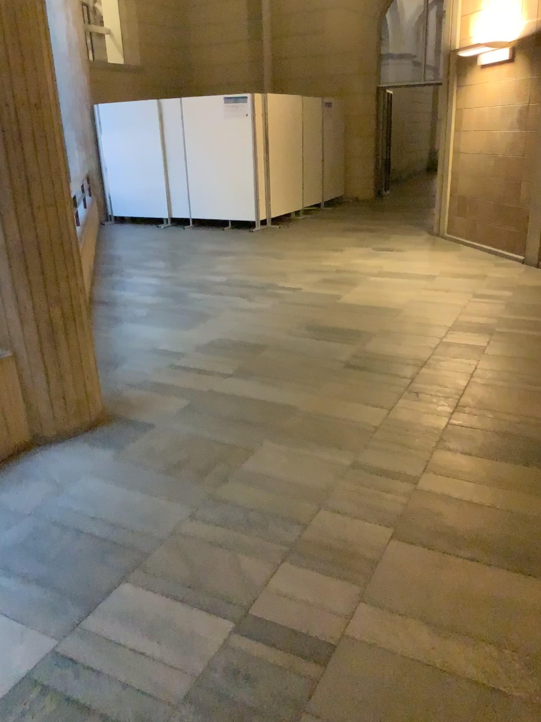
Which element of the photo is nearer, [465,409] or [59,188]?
[59,188]

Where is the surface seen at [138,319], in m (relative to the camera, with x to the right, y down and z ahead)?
(-1.05, -0.28, 4.80)

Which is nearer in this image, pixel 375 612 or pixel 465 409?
pixel 375 612

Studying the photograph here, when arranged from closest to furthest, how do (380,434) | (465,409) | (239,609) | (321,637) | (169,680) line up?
(169,680) < (321,637) < (239,609) < (380,434) < (465,409)

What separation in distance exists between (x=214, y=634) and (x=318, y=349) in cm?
251

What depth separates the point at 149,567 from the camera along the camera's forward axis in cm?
210

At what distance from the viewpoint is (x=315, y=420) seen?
3.13 m

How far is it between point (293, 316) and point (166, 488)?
2.47 m

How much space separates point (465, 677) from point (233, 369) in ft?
7.95

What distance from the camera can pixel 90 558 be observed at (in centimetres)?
214

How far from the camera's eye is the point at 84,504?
2.46 metres

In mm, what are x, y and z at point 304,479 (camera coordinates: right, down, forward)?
(152, 549, 2604)

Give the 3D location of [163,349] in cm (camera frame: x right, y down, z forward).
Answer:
(-74, -2, 416)

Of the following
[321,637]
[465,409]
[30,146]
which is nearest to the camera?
[321,637]

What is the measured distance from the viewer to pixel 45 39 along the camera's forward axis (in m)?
2.53

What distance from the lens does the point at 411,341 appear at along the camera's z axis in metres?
4.22

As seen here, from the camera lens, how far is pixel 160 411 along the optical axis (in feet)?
10.7

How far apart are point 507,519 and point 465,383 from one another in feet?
4.31

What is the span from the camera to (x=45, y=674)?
1688 mm

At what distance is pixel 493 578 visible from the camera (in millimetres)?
1990

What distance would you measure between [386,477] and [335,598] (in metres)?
0.77

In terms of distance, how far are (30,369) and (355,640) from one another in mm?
1937

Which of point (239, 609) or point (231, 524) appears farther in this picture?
point (231, 524)
